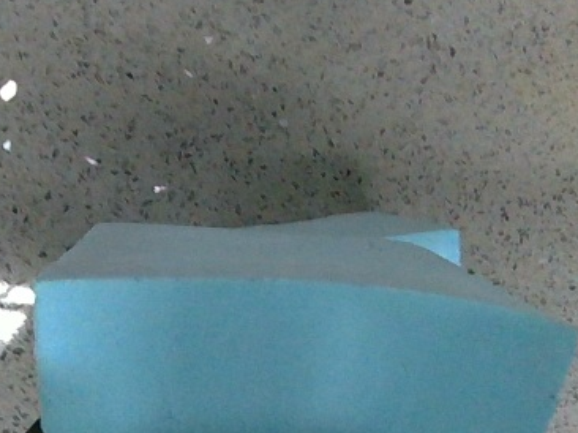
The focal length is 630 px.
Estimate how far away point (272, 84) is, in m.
0.22
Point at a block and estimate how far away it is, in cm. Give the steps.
Pixel: (291, 410)
Opposite edges: (43, 425), (547, 425)
Size in the image = 547 - 43 = 504 px
True size ~ 5.9 cm
Depth = focal length * true size / size in the image = 630 * 5.9 / 504 = 7.4 cm
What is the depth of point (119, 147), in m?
0.21
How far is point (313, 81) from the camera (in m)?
0.22
